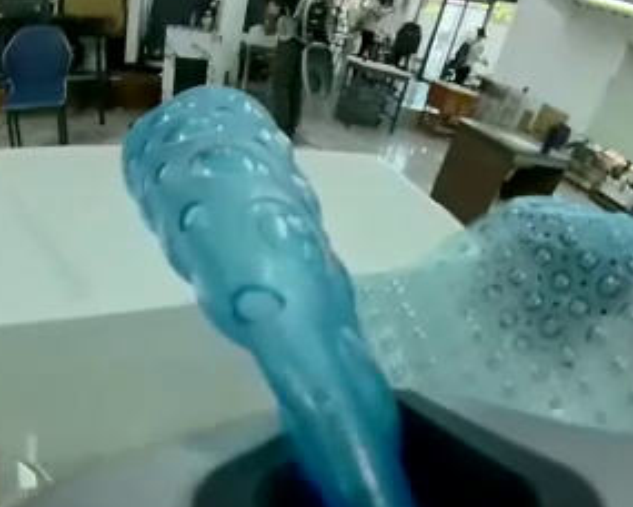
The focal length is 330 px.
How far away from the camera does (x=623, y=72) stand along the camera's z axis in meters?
3.805

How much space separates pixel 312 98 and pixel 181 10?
1663mm

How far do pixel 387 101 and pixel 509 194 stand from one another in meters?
2.577

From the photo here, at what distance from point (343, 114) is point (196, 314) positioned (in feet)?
12.571

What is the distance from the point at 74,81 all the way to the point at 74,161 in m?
2.640

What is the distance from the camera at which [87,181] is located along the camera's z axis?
925 mm

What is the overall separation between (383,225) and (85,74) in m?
3.310

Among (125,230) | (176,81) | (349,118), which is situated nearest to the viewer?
(125,230)

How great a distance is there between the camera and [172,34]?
239.1 cm

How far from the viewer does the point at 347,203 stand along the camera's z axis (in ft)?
3.665

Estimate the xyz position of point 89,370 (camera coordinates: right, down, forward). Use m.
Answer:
(-0.480, 0.247, 0.648)

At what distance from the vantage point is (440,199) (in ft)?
7.119

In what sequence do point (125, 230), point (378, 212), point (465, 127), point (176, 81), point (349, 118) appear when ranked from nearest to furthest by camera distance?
point (125, 230), point (378, 212), point (465, 127), point (176, 81), point (349, 118)

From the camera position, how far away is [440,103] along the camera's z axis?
14.051 feet

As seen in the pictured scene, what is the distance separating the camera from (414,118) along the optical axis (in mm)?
4774

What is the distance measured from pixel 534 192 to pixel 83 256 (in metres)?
2.656

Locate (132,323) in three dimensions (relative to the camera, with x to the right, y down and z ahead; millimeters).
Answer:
(-355, 136, 622)

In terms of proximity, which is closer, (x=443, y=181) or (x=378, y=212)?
(x=378, y=212)

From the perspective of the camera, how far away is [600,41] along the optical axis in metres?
3.908

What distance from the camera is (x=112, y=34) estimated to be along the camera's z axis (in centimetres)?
262.0

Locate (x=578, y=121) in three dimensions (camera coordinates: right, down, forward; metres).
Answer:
(4.690, -2.376, 4.654)

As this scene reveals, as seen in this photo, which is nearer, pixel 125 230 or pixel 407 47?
pixel 125 230

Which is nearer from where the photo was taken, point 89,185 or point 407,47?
point 89,185
